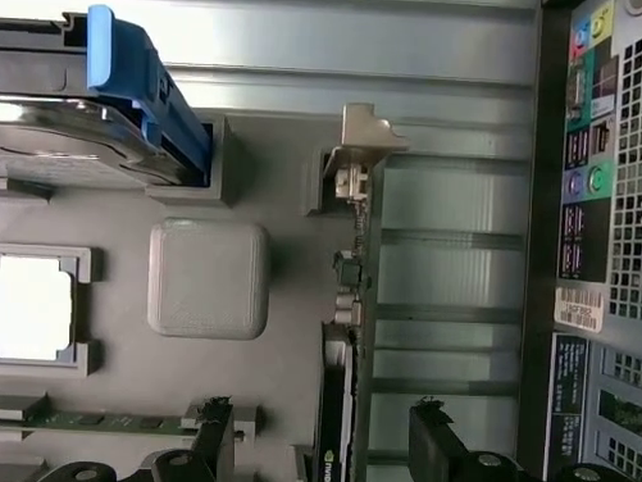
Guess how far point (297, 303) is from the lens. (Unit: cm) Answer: Approximately 26.0 cm.
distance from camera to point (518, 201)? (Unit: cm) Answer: Approximately 27.2 cm.
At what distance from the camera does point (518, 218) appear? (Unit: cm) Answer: Approximately 27.2 cm.
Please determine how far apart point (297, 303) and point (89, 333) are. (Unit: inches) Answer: Approximately 4.3 in.
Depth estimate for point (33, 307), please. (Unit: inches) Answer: Approximately 9.3 in.
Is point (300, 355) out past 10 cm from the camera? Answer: Yes.
